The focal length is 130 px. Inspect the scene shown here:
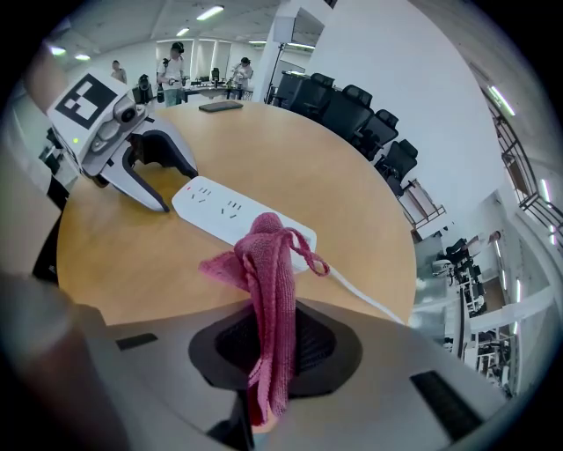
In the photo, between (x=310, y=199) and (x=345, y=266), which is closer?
(x=345, y=266)

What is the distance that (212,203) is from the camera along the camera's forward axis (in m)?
0.145

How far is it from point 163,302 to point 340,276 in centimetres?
22.9

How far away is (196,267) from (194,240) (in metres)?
0.034

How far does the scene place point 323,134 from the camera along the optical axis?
1.624 ft

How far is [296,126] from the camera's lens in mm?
441

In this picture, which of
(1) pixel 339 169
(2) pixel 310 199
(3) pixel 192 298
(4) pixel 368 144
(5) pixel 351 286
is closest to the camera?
(3) pixel 192 298

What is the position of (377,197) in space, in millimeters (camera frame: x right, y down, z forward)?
(312, -101, 358)

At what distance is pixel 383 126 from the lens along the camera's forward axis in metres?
1.336

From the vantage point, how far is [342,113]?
1277 millimetres

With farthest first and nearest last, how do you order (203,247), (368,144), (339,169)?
(368,144)
(339,169)
(203,247)

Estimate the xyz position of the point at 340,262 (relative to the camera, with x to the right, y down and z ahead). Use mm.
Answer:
(98, 51, 196)

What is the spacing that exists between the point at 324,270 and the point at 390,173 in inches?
93.77

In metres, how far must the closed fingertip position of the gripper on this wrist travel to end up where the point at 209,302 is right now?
0.071

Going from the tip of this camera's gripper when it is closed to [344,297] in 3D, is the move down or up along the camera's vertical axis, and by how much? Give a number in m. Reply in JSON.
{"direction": "down", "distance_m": 0.045}

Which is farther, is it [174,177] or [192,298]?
[174,177]

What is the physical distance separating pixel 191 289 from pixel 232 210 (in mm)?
98

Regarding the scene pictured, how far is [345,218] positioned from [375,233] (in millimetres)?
91

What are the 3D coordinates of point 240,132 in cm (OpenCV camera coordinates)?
(-10.2, -25.8, 30.0)

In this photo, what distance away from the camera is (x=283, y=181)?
0.806 feet

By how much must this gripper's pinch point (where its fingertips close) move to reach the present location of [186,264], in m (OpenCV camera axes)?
(-0.097, -0.014, 0.023)

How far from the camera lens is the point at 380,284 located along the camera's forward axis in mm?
202

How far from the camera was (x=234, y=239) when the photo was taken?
0.147m

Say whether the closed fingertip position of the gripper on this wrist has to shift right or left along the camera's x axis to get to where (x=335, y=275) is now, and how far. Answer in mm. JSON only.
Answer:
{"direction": "right", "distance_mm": 90}

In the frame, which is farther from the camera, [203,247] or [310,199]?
[310,199]

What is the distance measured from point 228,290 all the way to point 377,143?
7.799ft

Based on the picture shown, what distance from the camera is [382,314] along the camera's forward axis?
0.575 ft
